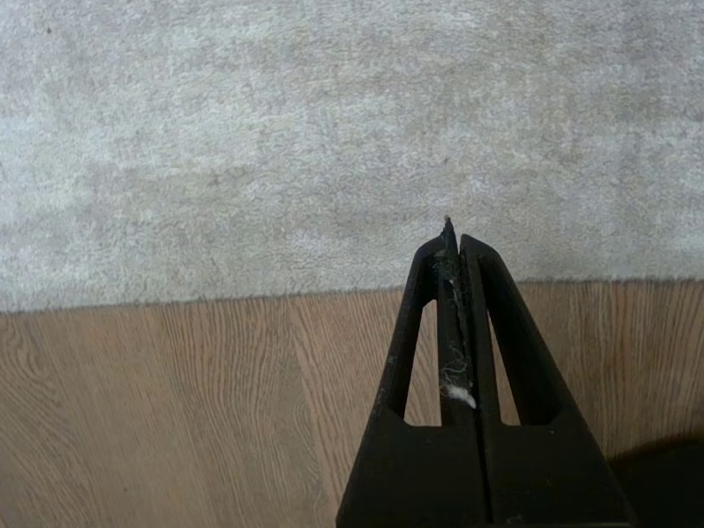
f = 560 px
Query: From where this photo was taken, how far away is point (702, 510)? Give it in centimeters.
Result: approximately 40.0 cm
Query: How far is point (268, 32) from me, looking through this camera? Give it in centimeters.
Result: approximately 43.1 cm
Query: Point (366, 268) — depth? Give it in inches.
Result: approximately 19.6 in
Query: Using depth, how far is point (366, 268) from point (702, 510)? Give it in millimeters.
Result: approximately 331 mm
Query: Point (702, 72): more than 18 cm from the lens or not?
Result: yes
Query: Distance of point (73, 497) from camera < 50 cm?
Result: no
